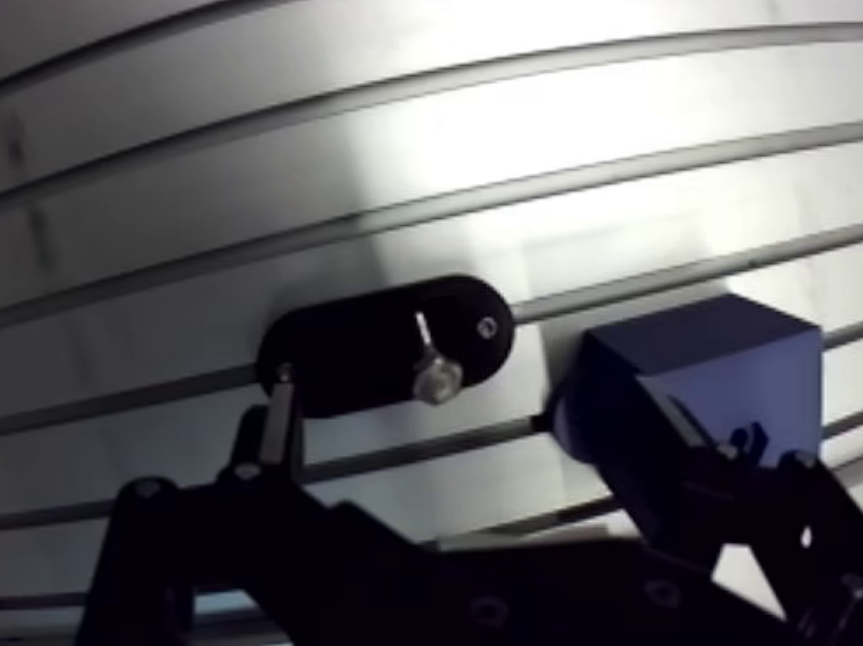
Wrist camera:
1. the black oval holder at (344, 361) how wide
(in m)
around 0.045m
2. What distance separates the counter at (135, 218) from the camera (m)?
around 0.263m
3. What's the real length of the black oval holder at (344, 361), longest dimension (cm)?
around 10.4cm
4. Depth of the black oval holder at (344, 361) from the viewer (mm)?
around 261mm
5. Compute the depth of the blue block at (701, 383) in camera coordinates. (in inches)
around 7.9in
